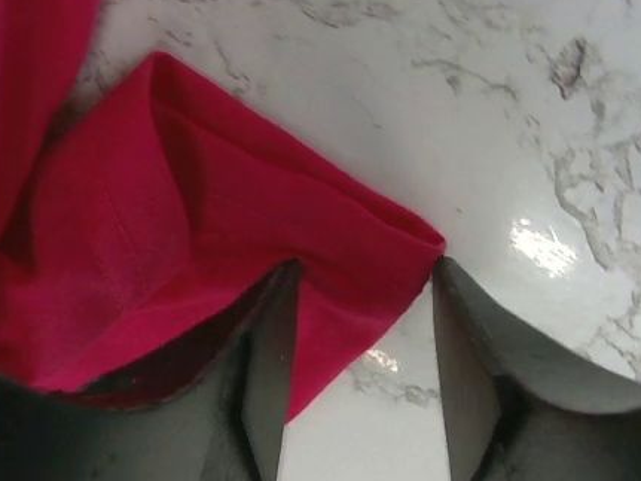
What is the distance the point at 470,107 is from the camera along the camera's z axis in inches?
5.08

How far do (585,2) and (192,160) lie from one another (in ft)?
0.307

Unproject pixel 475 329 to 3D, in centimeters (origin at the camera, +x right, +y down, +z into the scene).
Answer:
(2.5, 1.4, 9.4)

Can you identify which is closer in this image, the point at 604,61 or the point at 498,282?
the point at 604,61

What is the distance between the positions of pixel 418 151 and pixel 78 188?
0.078m

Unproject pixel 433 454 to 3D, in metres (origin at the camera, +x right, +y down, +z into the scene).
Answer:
(0.035, 0.066, 0.183)

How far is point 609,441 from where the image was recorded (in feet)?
0.146

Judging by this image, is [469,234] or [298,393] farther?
[298,393]

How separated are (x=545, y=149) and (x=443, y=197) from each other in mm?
26

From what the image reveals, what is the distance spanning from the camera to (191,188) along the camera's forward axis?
5.54 inches

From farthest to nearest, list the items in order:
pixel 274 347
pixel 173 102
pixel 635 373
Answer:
pixel 635 373 → pixel 173 102 → pixel 274 347

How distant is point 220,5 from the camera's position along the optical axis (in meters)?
0.127

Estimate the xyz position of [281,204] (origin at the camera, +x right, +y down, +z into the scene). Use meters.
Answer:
(-0.009, -0.009, 0.141)

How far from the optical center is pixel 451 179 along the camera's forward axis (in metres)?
0.138

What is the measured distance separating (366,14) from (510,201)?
2.20 inches

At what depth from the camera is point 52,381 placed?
15.0 cm

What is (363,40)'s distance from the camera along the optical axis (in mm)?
126

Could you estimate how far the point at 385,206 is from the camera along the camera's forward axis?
14.2 centimetres

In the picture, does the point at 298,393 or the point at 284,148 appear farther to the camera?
the point at 298,393

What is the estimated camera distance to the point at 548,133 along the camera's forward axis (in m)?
0.129

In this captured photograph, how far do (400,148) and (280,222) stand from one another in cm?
3.4

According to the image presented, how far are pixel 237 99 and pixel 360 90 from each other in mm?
29

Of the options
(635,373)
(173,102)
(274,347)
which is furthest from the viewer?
(635,373)
